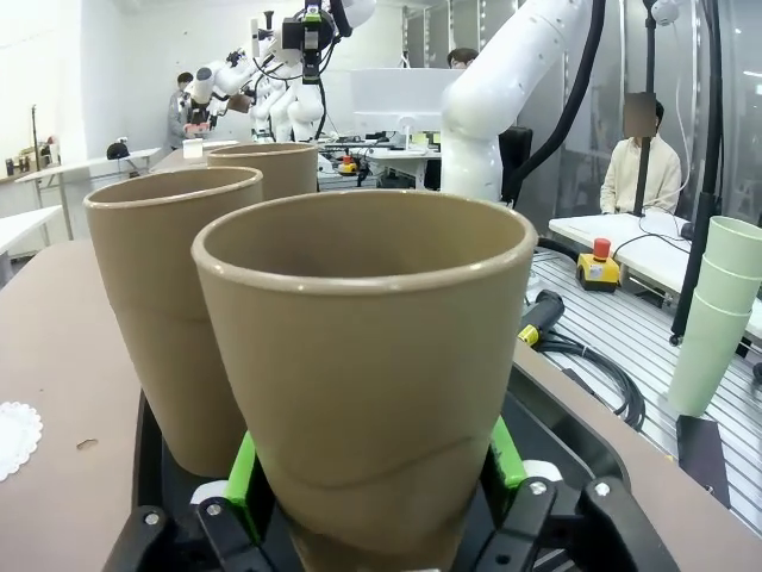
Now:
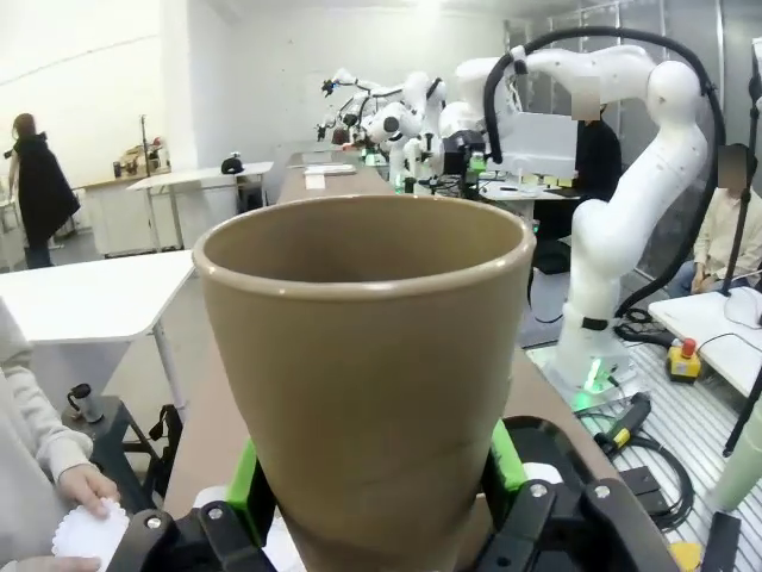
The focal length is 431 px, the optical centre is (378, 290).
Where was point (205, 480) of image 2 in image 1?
out of view
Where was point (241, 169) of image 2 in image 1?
[127, 154]
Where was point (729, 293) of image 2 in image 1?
[643, 215]
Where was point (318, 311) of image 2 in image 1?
moved
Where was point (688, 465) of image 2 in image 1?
[626, 368]
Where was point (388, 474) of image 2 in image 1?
on the gripper
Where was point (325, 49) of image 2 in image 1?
[220, 39]
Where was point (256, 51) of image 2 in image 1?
[151, 43]
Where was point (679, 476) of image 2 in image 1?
[616, 380]
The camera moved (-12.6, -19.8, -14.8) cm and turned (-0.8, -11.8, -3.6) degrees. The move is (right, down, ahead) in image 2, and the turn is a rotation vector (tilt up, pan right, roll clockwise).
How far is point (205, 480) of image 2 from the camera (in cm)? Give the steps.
Match in image 1: out of view, so can't triangulate
Estimated depth: about 49.8 cm
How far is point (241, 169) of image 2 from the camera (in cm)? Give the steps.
Match in image 1: (127, 154)
Lens distortion: too large to triangulate
Estimated depth: about 294.3 cm
